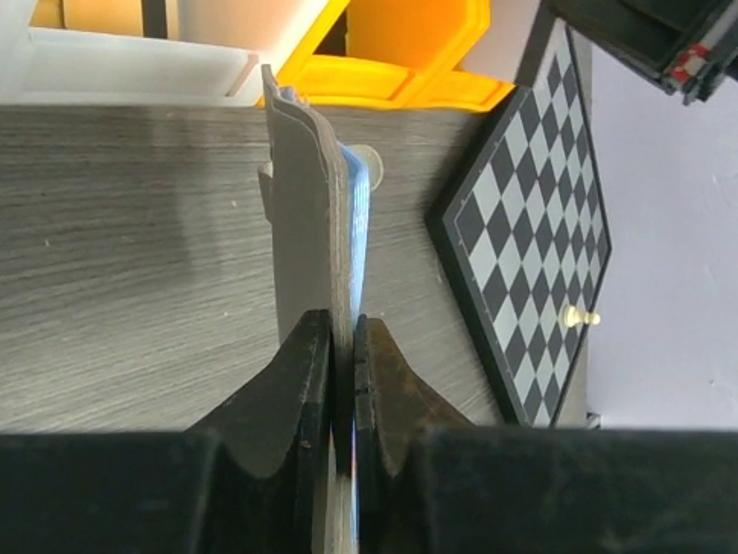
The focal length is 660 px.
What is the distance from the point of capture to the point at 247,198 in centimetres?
32.2

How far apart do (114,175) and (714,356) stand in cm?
72.6

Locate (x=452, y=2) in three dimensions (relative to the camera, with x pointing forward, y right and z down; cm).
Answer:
(33.8, 4.3, -14.4)

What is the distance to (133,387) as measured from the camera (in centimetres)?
27.5

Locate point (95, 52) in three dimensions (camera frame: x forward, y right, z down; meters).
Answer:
(0.195, -0.084, -0.069)

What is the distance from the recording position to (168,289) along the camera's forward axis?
0.286m

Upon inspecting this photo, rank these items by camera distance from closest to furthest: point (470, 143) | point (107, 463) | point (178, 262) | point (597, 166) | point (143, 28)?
point (107, 463)
point (143, 28)
point (178, 262)
point (470, 143)
point (597, 166)

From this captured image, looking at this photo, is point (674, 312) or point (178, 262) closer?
point (178, 262)

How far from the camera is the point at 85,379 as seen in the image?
0.841 feet

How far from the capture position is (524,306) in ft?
1.888

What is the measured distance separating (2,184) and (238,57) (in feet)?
0.319

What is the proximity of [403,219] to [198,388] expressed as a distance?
19.6 cm

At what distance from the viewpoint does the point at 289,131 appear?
0.141m

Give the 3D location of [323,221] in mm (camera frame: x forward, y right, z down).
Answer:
(129, -9, -11)

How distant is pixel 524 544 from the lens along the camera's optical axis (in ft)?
0.103

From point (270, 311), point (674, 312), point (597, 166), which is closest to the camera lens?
point (270, 311)

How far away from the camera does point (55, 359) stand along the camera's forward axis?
0.804ft

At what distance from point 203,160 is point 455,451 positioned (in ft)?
0.917

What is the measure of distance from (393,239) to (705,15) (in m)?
0.216

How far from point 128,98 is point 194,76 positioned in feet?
0.092

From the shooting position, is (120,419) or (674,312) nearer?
(120,419)

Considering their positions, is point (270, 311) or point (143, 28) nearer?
point (143, 28)

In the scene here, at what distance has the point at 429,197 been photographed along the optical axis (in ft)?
1.550
